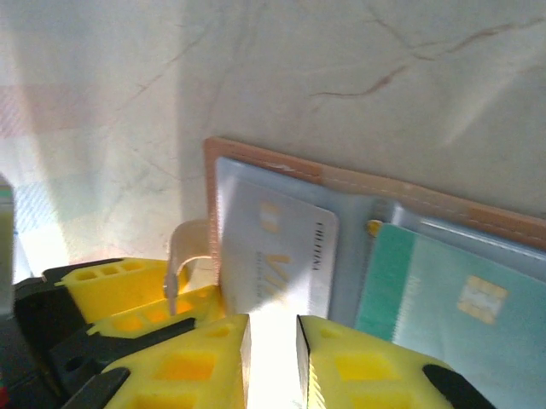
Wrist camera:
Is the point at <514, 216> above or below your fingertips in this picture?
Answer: Above.
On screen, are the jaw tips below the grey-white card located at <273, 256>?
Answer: Yes.
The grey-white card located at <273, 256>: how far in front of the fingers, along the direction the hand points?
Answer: 1.4 in.
